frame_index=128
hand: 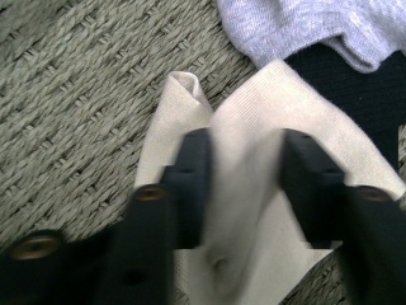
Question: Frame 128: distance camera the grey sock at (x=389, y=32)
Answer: The grey sock at (x=389, y=32) has a depth from the camera of 11.6 centimeters.

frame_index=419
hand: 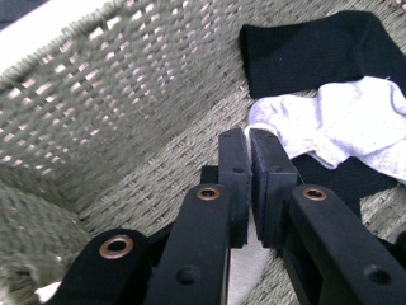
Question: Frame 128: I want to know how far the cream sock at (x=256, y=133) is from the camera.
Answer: Looking through the camera, the cream sock at (x=256, y=133) is about 9.8 centimeters away.

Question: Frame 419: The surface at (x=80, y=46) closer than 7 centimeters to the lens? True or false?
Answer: false

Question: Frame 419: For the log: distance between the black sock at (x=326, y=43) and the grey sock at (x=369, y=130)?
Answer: Measured in 3D, the distance from the black sock at (x=326, y=43) to the grey sock at (x=369, y=130) is 10.0 centimeters.

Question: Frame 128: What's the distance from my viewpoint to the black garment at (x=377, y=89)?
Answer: From where the picture was taken, the black garment at (x=377, y=89) is about 12.3 centimeters away.

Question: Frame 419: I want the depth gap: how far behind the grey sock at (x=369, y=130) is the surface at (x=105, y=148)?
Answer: Compared with the grey sock at (x=369, y=130), the surface at (x=105, y=148) is farther from the lens by 4.2 centimeters.

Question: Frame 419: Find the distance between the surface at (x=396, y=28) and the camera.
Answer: In camera coordinates, the surface at (x=396, y=28) has a depth of 26.6 centimeters.

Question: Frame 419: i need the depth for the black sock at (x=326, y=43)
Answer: As far as I can tell, the black sock at (x=326, y=43) is 25.8 centimeters from the camera.

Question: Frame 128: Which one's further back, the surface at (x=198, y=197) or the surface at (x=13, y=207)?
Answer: In terms of distance to the camera, between the surface at (x=198, y=197) and the surface at (x=13, y=207) the larger belongs to the surface at (x=13, y=207).

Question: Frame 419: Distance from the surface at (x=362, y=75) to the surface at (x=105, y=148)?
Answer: The surface at (x=105, y=148) and the surface at (x=362, y=75) are 24.5 centimeters apart.

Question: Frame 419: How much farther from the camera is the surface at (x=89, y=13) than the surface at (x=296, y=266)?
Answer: Behind the surface at (x=296, y=266), at a greater camera distance, sits the surface at (x=89, y=13), by 8.1 centimeters.

